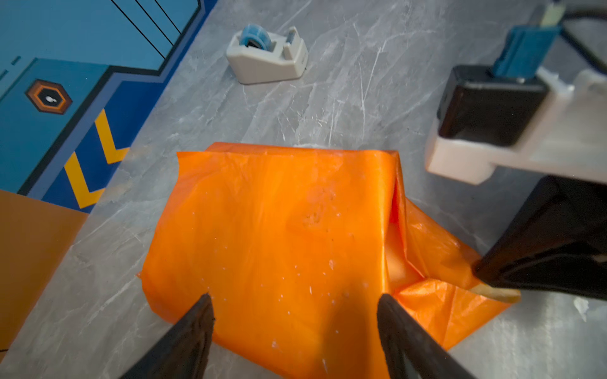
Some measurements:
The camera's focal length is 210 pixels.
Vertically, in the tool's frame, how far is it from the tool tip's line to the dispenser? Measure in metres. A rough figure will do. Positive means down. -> -0.10
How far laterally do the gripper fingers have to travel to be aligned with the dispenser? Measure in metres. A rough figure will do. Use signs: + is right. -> -0.04
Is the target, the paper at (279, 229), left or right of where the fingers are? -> left
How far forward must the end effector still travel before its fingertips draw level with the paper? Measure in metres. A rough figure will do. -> 0.05
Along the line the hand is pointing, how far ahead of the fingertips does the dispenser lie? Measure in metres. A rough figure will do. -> 0.29
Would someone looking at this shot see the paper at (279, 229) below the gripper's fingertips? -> no
